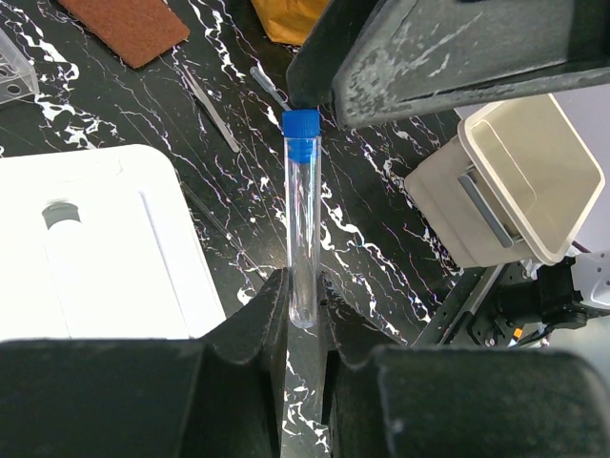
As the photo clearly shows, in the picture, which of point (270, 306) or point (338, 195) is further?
point (338, 195)

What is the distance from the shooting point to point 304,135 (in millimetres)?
122

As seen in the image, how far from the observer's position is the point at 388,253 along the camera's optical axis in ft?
1.72

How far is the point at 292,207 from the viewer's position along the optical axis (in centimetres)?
13.2

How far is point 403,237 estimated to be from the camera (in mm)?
546

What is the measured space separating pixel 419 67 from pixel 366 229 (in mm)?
438

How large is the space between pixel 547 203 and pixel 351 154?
340mm

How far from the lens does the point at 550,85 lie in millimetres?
90

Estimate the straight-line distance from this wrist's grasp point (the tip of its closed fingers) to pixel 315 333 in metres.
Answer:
0.30

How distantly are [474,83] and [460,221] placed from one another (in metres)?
0.47

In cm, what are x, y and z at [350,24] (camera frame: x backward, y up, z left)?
(-12.2, 6.9, -1.5)

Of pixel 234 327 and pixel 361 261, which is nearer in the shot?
pixel 234 327

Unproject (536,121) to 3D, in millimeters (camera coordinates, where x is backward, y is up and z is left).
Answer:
(-637, 192, -398)

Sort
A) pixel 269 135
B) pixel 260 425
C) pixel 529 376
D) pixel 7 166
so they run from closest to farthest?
pixel 529 376
pixel 260 425
pixel 7 166
pixel 269 135

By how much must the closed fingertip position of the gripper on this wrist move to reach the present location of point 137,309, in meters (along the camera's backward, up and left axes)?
(-0.196, -0.053, 0.156)

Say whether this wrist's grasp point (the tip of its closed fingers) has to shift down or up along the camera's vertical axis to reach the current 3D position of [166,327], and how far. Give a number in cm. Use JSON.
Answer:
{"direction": "down", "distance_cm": 7.1}

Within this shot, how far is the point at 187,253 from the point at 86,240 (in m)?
0.09

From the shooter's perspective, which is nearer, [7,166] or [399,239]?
[7,166]

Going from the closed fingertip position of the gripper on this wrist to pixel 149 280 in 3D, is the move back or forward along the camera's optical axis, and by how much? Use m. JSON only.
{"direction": "forward", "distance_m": 0.209}

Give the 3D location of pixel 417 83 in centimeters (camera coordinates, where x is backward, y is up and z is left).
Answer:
(-8.6, 3.5, -2.6)

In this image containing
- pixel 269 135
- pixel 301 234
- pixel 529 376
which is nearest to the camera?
pixel 529 376

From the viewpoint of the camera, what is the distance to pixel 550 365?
33 mm

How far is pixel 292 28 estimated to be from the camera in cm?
53.4

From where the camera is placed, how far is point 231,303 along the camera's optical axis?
1.292 feet

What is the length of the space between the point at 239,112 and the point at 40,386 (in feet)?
1.58

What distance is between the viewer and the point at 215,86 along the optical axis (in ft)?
1.55

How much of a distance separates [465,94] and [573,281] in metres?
0.51
